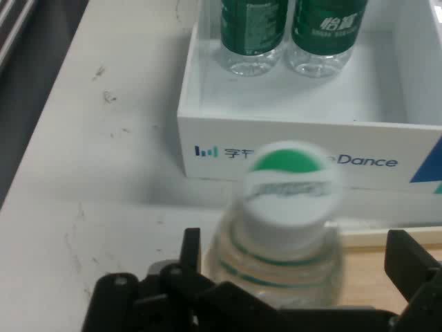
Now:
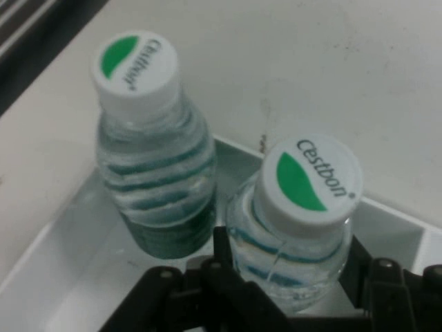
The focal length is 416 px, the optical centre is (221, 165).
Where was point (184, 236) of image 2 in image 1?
[278, 15]
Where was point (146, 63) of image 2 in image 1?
out of view
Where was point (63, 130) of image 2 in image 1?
[132, 36]
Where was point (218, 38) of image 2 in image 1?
out of view
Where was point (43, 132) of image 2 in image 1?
[117, 41]
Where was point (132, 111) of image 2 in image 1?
out of view
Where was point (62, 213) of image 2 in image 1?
[198, 20]
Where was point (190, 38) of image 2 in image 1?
out of view
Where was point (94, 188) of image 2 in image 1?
[203, 15]
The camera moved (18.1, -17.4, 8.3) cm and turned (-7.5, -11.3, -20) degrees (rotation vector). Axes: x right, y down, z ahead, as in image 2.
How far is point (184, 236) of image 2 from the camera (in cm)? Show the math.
In image 1: (278, 15)
Lens distortion: small
With the camera's turn undone = (278, 15) rotated by (7.5, 11.3, 20) degrees = (435, -13)
Parallax in x = 435 - 184 = 251 px
Pixels from centre = 435 - 221 = 214 px
Depth = (focal length * move right - pixels from centre * move ahead) / parallax = (416 * 18.1 - 214 * 8.3) / 251 = (7529.6 - 1776.2) / 251 = 5753.4 / 251 = 22.9 cm
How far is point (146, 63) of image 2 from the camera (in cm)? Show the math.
In image 1: out of view, so can't triangulate
Depth by eye: about 14.4 cm
